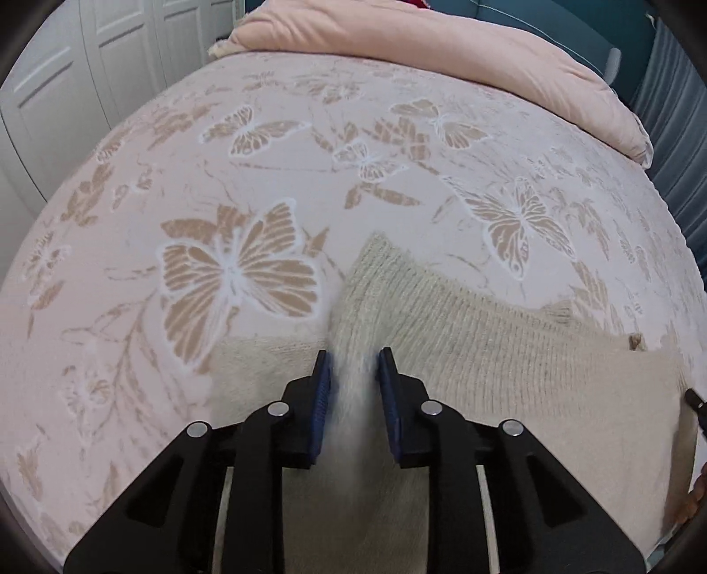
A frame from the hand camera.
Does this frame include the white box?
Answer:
no
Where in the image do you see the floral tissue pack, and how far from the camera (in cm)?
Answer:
not in this picture
